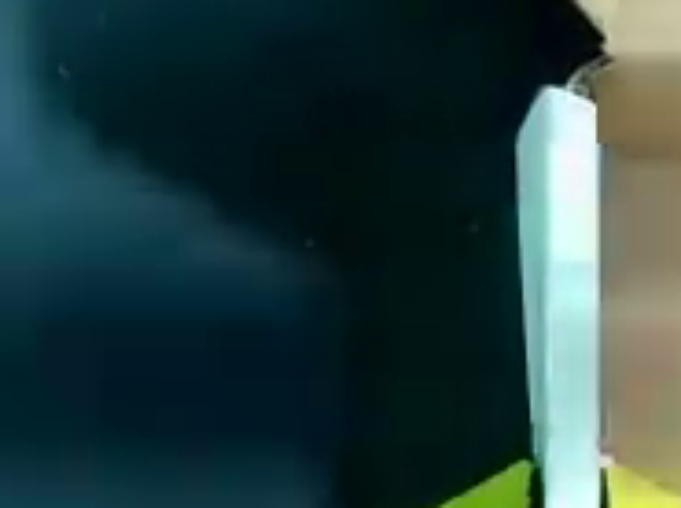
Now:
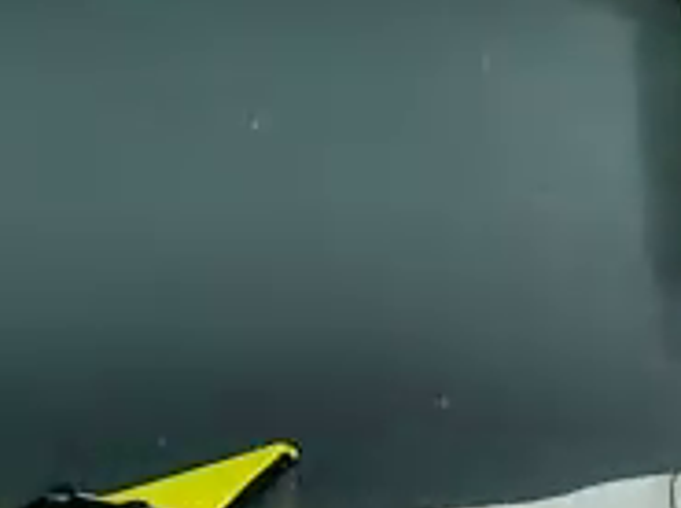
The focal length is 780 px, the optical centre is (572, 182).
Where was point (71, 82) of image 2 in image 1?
out of view
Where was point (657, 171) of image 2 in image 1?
out of view
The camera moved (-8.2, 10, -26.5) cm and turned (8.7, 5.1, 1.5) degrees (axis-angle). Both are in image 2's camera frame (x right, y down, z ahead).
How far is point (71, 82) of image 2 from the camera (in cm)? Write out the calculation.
Match in image 1: out of view, so can't triangulate
Estimated depth ≈ 28.1 cm
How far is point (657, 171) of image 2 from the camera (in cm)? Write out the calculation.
Match in image 1: out of view, so can't triangulate
Estimated depth ≈ 34.6 cm
